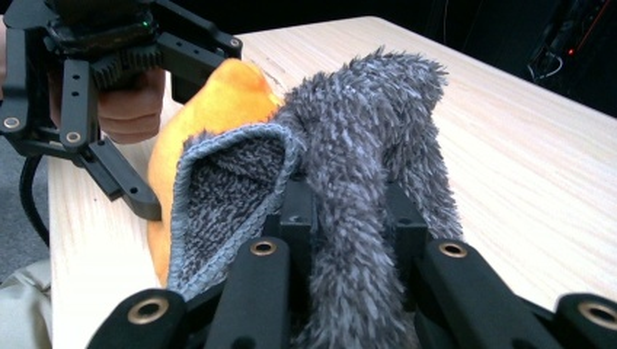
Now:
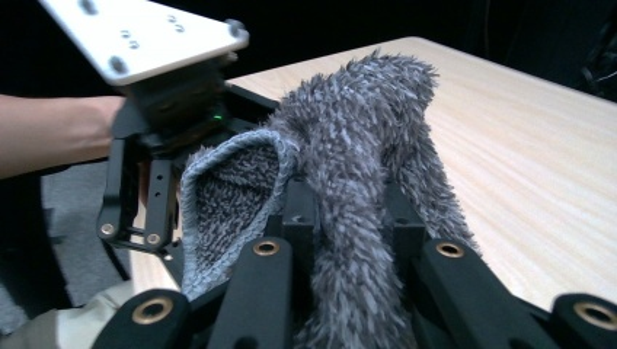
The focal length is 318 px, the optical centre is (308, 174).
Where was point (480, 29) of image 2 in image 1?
[441, 18]
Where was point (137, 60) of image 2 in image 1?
out of view
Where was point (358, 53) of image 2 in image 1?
[322, 29]
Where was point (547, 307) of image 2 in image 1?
hidden
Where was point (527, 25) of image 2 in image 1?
[483, 18]
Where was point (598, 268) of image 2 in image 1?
[524, 237]
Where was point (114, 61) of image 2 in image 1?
out of view
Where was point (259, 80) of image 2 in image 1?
hidden
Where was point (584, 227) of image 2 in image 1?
[515, 201]
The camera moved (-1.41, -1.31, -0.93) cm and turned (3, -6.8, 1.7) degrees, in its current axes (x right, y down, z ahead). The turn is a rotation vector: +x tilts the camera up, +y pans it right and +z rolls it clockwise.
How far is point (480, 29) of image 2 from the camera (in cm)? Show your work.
In image 1: (441, 18)
Lens distortion: small
With the camera's turn undone = (441, 18) rotated by (-3, 6.8, -1.7) degrees = (479, 25)
Parallax in y = 25 - 29 = -4 px, too small to triangulate
Estimated depth ≈ 131.1 cm
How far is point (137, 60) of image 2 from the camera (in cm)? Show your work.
In image 1: out of view, so can't triangulate
Estimated depth ≈ 14.0 cm
